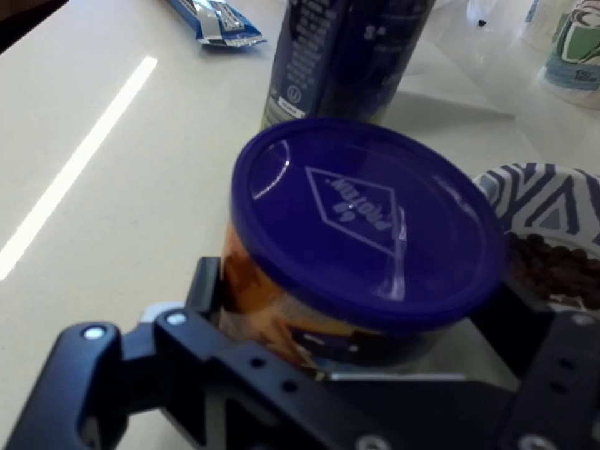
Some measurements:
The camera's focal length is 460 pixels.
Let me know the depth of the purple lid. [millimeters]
Maybe 130 mm.
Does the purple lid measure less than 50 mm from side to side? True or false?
false
